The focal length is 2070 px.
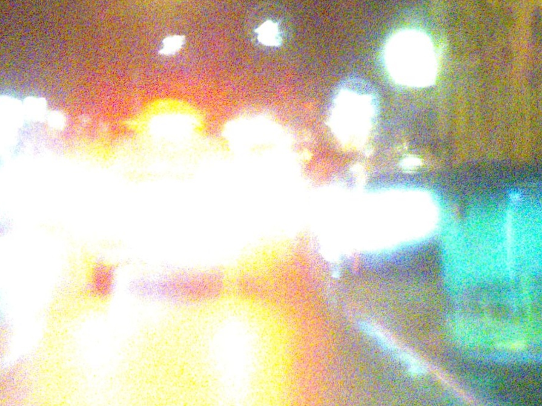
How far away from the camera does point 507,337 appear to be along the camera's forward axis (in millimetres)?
16486

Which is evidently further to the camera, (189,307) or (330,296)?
(330,296)

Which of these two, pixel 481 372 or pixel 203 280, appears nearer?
pixel 481 372

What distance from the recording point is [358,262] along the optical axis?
26.8 metres

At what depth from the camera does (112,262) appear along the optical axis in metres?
23.5

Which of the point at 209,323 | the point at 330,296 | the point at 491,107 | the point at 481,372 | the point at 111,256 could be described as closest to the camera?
the point at 481,372

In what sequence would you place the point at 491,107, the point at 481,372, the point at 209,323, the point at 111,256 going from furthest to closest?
the point at 491,107 → the point at 111,256 → the point at 209,323 → the point at 481,372

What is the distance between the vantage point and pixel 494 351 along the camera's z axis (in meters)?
15.8

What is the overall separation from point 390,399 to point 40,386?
2.29 meters

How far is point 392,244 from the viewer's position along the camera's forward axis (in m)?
26.6

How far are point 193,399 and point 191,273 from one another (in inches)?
406

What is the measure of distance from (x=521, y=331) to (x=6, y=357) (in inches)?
163

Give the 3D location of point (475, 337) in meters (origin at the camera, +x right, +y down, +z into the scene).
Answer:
(1.63, 1.06, 16.55)

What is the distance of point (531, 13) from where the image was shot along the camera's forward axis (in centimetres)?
3600

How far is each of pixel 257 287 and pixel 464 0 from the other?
16.3m

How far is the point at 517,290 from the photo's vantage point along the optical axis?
17930mm

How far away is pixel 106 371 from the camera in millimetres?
14863

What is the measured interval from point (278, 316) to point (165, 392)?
23.1 feet

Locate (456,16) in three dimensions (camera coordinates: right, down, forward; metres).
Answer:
(4.25, -4.26, 47.75)

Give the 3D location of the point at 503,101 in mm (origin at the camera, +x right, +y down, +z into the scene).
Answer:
(4664, -2019, 41718)

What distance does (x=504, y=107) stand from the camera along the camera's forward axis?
4179cm

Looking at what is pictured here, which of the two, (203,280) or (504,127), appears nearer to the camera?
(203,280)

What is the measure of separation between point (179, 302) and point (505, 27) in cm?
1681
